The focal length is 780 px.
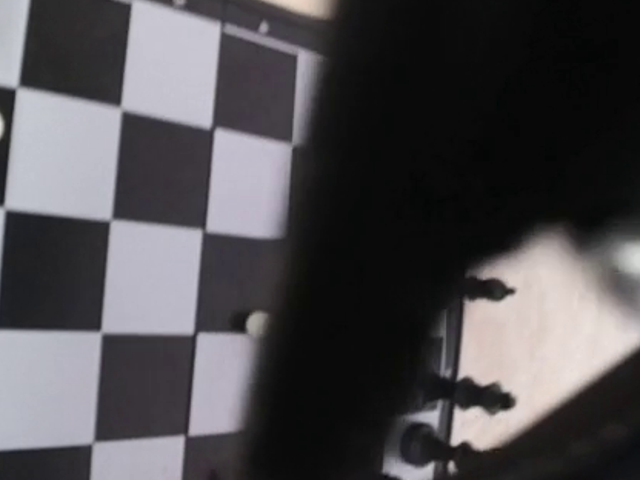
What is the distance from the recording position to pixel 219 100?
0.781 feet

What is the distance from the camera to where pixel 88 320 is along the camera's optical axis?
0.684 feet

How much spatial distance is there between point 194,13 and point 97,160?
0.186 ft

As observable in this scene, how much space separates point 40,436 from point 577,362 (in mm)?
334

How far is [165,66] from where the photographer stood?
0.224m

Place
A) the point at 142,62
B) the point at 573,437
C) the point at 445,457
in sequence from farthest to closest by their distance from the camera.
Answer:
the point at 445,457 > the point at 142,62 > the point at 573,437

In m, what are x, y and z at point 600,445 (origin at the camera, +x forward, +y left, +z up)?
(0.075, -0.028, -0.020)

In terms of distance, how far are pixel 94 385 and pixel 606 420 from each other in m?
0.163

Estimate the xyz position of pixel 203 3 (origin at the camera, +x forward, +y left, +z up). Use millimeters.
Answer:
(233, 35, 72)

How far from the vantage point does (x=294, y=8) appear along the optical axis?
0.280m

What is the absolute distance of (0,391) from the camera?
0.191 meters

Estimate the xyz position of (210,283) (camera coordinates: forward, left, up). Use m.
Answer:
(0.237, 0.033, -0.013)

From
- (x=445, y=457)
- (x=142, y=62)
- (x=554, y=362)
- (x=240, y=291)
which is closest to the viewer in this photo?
(x=142, y=62)

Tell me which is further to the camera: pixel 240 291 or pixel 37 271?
pixel 240 291

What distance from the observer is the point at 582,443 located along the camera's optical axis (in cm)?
7.7

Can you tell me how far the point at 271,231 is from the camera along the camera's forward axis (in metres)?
0.254

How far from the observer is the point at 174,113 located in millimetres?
226

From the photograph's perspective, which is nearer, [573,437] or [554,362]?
[573,437]

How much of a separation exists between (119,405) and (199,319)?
1.43 inches

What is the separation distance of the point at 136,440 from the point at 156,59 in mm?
111

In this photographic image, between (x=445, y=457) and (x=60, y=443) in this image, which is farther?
(x=445, y=457)

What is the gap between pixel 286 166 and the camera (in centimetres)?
25.8

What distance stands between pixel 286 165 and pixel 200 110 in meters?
0.038
